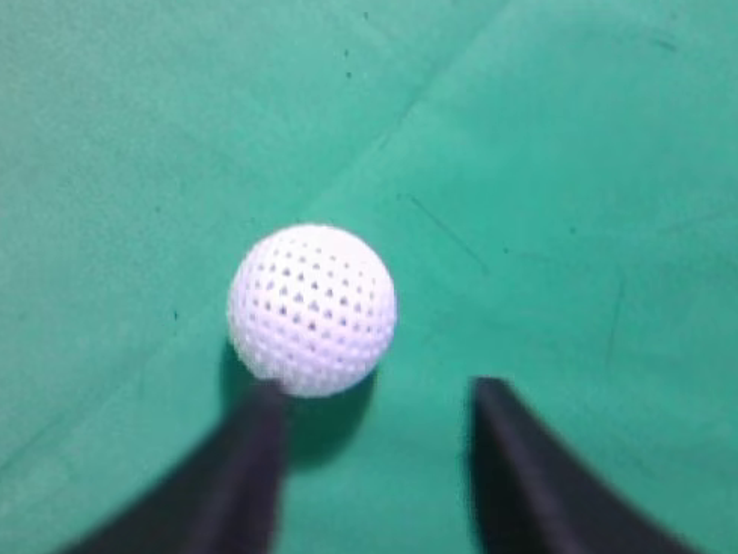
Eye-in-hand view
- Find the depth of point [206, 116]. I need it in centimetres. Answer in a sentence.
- Point [206, 116] is at a depth of 19.3 centimetres.
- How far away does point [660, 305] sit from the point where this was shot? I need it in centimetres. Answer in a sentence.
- Along the camera's viewing axis, point [660, 305] is 20.7 centimetres out.
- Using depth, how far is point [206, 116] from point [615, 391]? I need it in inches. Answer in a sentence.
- The distance separating point [206, 116] and point [615, 391] is roughly 5.2 inches.
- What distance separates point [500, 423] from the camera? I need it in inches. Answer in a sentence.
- Point [500, 423] has a depth from the camera of 4.0 inches.
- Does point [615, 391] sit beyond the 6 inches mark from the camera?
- Yes.
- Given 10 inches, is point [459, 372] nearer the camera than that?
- Yes.
